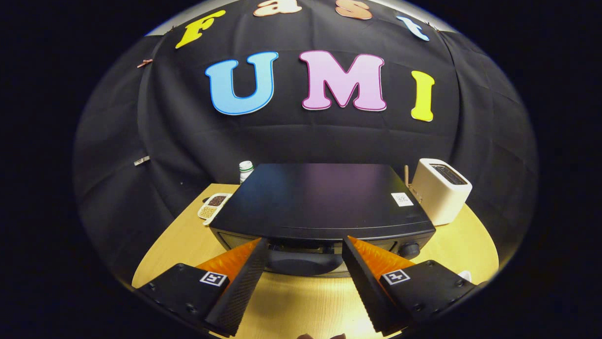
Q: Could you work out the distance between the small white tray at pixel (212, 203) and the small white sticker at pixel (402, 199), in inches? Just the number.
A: 23.6
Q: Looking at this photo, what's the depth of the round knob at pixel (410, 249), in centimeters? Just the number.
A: 15.6
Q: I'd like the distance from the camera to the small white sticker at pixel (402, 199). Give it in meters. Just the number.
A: 0.219
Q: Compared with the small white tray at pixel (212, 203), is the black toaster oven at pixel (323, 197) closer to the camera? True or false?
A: true
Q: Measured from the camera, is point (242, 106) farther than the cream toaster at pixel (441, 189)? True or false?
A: true
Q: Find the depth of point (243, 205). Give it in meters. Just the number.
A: 0.238
